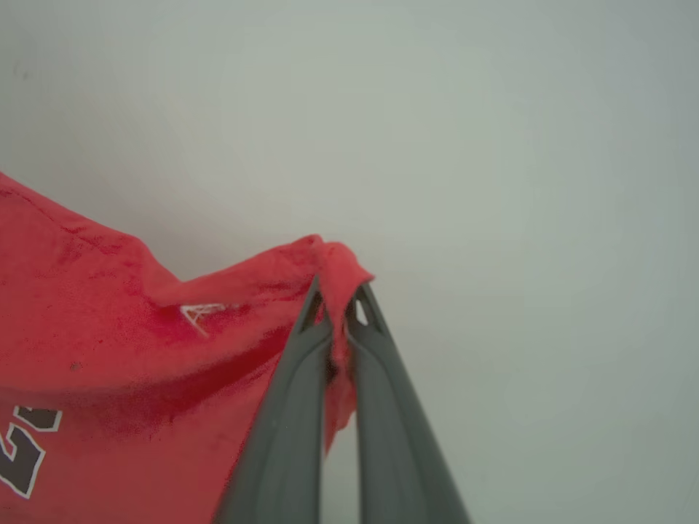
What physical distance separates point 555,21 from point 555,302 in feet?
0.672

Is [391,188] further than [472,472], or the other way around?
[472,472]

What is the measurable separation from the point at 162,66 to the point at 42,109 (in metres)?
0.133

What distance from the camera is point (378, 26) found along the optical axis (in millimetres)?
217

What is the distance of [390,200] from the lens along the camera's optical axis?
24.2 cm

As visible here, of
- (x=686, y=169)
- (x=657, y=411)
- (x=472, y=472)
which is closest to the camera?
(x=686, y=169)

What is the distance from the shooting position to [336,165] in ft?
0.791

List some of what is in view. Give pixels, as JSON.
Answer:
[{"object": "garment", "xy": [39, 292]}]

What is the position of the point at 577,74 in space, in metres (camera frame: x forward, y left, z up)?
(0.242, -0.155, 0.128)

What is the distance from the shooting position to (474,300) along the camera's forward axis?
0.257 m

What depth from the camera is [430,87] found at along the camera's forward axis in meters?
0.209

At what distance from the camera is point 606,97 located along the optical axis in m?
0.235

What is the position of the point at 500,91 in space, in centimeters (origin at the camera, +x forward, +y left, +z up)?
(22.0, -9.3, 10.5)

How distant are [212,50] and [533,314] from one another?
0.281 m

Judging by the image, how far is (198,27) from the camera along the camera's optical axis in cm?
22.6

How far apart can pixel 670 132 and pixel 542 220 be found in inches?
3.94

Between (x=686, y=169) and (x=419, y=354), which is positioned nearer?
(x=686, y=169)

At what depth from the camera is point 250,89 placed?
234mm
